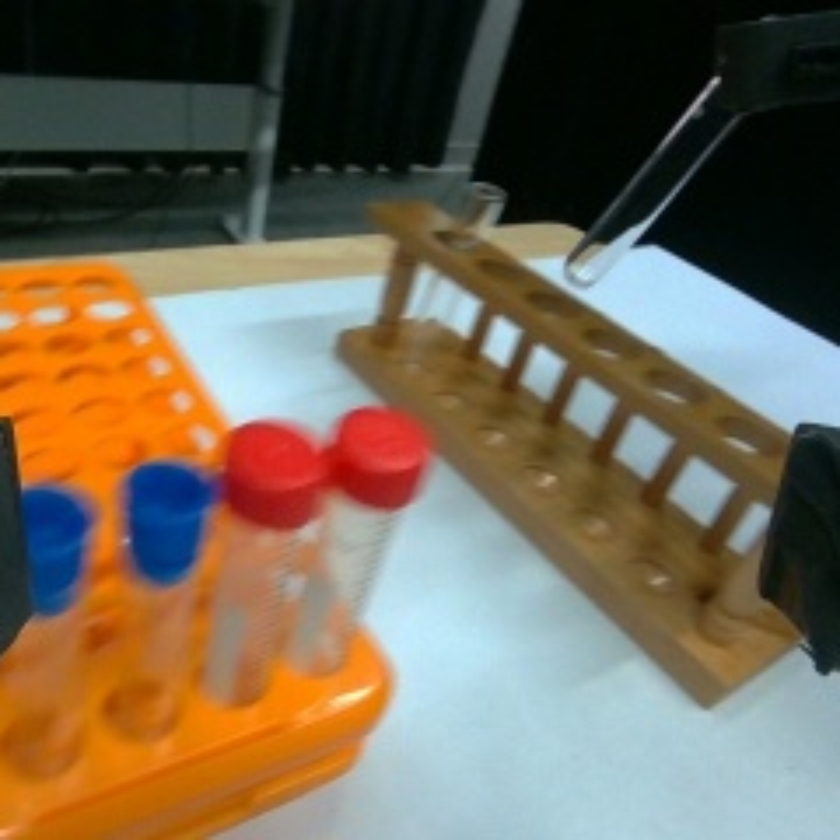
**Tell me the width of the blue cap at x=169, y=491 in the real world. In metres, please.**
About 0.013 metres.

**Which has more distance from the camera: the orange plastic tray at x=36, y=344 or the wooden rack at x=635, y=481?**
The wooden rack.

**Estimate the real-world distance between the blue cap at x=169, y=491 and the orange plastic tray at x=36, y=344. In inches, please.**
About 6.9 inches.

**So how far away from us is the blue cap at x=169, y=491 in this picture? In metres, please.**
About 0.134 metres.

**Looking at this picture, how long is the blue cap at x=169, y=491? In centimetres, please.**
About 2.1 centimetres.

